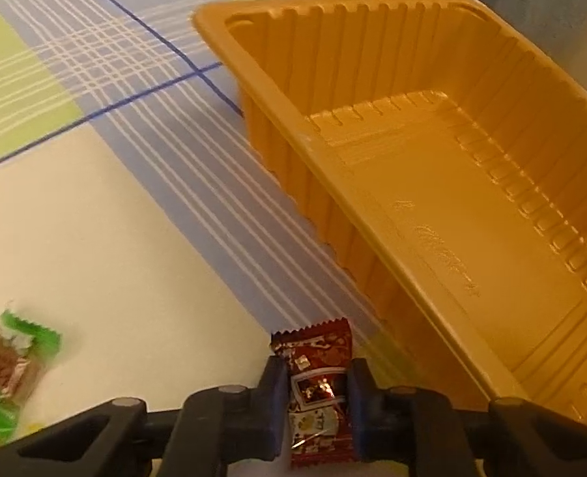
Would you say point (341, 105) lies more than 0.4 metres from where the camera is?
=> no
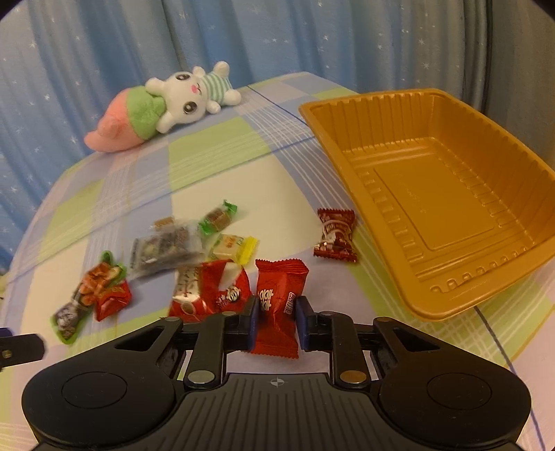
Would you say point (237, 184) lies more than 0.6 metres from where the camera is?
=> no
